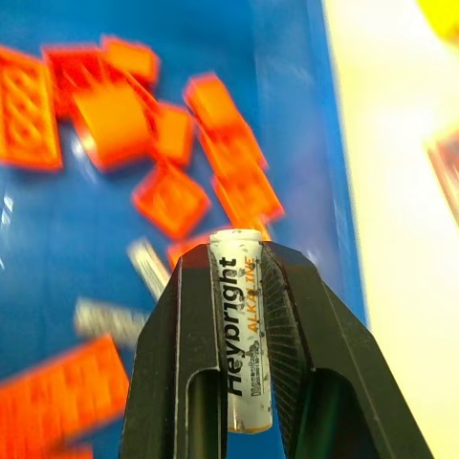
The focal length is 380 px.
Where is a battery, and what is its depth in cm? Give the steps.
Location: (235, 249)
Opposite edges: (234, 230), (247, 432)
Size in pixels = sqrt((247 - 234)^2 + (432 - 230)^2) = 202 px
True size: about 4.7 cm
Depth = focal length * true size / size in pixels = 380 * 4.7 / 202 = 8.8 cm
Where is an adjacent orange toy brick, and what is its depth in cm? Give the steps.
Location: (72, 394)
Opposite edges: (40, 366), (71, 436)
Size in pixels = sqrt((71 - 40)^2 + (436 - 366)^2) = 77 px
True size: about 3.1 cm
Depth = focal length * true size / size in pixels = 380 * 3.1 / 77 = 15.3 cm
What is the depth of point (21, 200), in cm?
18.5
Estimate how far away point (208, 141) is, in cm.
21.5
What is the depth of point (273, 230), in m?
0.210
